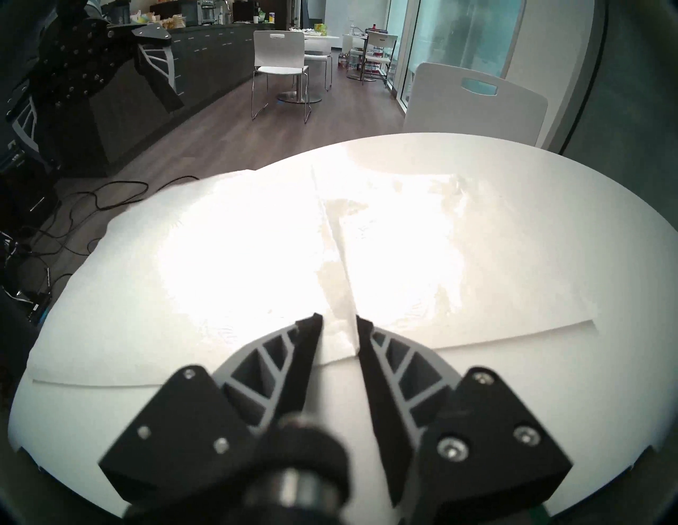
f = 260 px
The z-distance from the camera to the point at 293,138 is 224 cm.
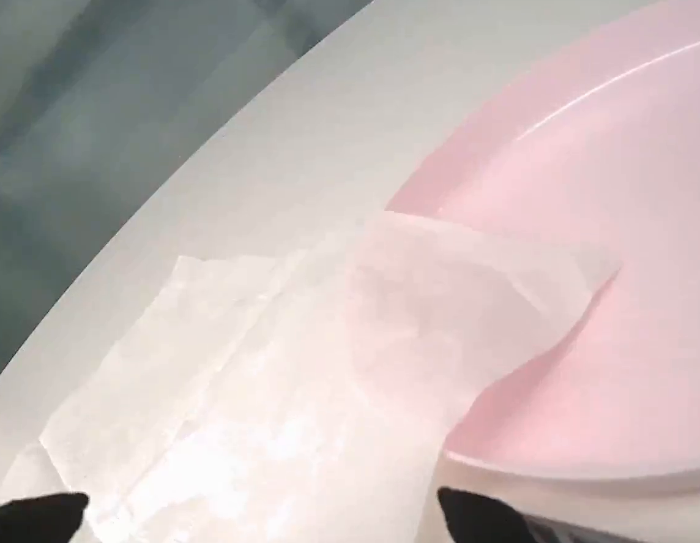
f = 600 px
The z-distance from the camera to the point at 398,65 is 44 cm.
